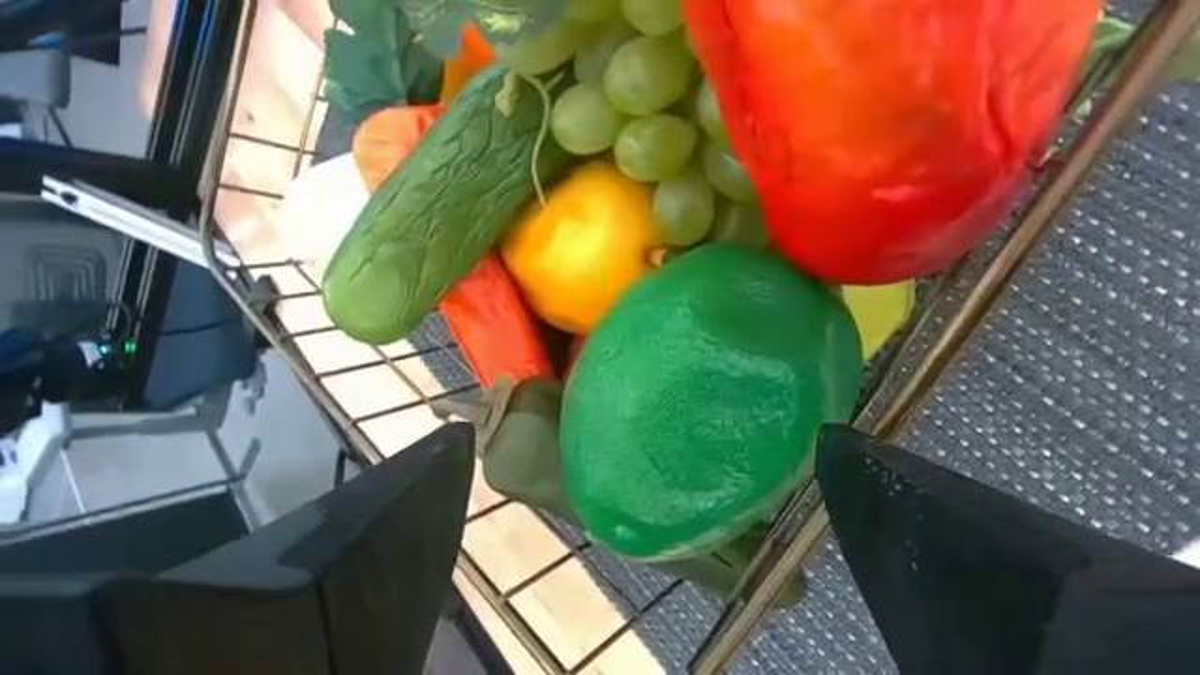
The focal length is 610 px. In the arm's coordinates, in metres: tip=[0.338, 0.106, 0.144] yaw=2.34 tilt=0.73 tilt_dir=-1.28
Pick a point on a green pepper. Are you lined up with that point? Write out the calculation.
Green pepper: at (704, 405)
Going straight down, the gripper lands at: (701, 429)
Error right in the image ≈ 0.000 m
Error up in the image ≈ 0.004 m
Image right, in the arm's axes = (cos(yaw), sin(yaw)) = (cos(2.34), sin(2.34)) = (-0.696, 0.718)
Image up, in the arm's axes = (-sin(yaw), cos(yaw)) = (-0.718, -0.696)
Move = error right × image right + error up × image up = 0.000 × (-0.696, 0.718) + 0.004 × (-0.718, -0.696) = (-0.003, -0.003) m
New position = tip + move = (0.338, 0.106) + (-0.003, -0.003) = (0.335, 0.103) m
Distance to move = √((-0.003)² + (-0.003)²) = 0.004 m
Lined up (within 0.02 m)? 0.004 < 0.02, so yes
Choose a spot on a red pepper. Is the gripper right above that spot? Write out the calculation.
Red pepper: at (882, 113)
Going straight down, the gripper lands at: (701, 429)
Error right in the image ≈ 0.036 m
Error up in the image ≈ 0.053 m
Image right, in the arm's axes = (cos(yaw), sin(yaw)) = (cos(2.34), sin(2.34)) = (-0.696, 0.718)
Image up, in the arm's axes = (-sin(yaw), cos(yaw)) = (-0.718, -0.696)
Move = error right × image right + error up × image up = 0.036 × (-0.696, 0.718) + 0.053 × (-0.718, -0.696) = (-0.063, -0.011) m
New position = tip + move = (0.338, 0.106) + (-0.063, -0.011) = (0.275, 0.095) m
Distance to move = √((-0.063)² + (-0.011)²) = 0.064 m
Lined up (within 0.02 m)? 0.064 ≥ 0.02, so no
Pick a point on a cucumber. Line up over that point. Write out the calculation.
Cucumber: at (441, 214)
Going straight down, the gripper lands at: (701, 429)
Error right in the image ≈ -0.078 m
Error up in the image ≈ 0.050 m
Image right, in the arm's axes = (cos(yaw), sin(yaw)) = (cos(2.34), sin(2.34)) = (-0.696, 0.718)
Image up, in the arm's axes = (-sin(yaw), cos(yaw)) = (-0.718, -0.696)
Move = error right × image right + error up × image up = -0.078 × (-0.696, 0.718) + 0.050 × (-0.718, -0.696) = (0.018, -0.091) m
New position = tip + move = (0.338, 0.106) + (0.018, -0.091) = (0.356, 0.015) m
Distance to move = √(0.018² + (-0.091)²) = 0.093 m
Already lined up (within 0.02 m)? 0.093 ≥ 0.02, so no
